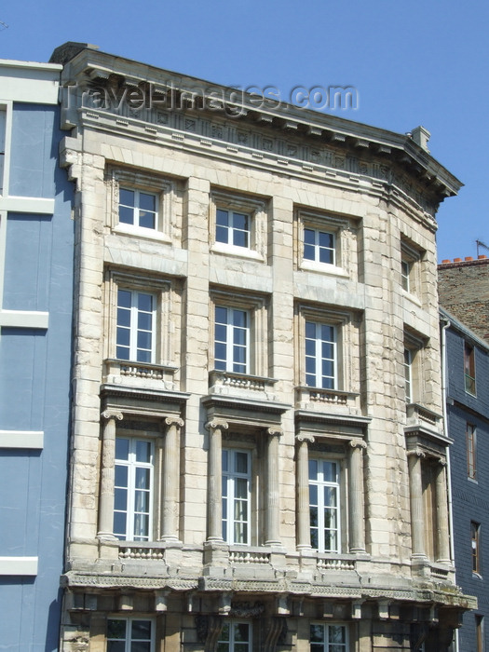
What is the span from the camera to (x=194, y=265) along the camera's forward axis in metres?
30.4

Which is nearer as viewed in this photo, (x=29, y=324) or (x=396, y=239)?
(x=29, y=324)

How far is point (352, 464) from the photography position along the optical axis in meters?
31.7

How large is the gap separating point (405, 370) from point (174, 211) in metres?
9.17

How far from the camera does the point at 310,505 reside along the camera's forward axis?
31.2 meters

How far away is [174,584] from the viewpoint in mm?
27547

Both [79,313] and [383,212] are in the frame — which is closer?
[79,313]

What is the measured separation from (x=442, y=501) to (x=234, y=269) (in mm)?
9445

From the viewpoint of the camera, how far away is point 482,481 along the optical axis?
4028 centimetres

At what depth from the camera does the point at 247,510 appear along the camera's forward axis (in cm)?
3020

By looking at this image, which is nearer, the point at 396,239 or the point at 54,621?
the point at 54,621

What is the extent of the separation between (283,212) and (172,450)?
7.61 metres

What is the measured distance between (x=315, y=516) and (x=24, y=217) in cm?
1064

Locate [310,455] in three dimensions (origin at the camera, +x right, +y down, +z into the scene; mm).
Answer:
(1723, 3360, 31422)

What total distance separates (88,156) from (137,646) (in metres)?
11.7

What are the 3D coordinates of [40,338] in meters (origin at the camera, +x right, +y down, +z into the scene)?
(-4.74, 0.29, 28.03)

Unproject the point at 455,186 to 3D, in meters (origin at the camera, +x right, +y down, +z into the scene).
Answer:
(6.68, -4.40, 38.12)

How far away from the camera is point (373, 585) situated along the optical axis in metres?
30.8

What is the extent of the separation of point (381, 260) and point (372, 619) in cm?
992

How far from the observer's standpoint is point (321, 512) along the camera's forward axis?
103 feet

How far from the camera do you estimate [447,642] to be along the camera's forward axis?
34312 millimetres
